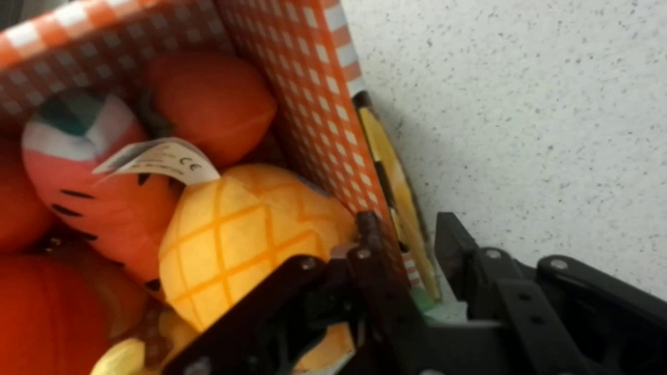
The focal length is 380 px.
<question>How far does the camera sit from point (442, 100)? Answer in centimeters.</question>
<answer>18</answer>
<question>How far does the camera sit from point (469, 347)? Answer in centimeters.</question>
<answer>9</answer>
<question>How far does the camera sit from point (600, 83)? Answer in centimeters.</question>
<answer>17</answer>
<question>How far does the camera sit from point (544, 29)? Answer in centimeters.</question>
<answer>17</answer>
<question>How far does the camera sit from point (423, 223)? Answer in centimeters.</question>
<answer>20</answer>
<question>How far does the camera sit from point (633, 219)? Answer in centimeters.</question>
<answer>18</answer>
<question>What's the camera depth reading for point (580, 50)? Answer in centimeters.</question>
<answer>17</answer>
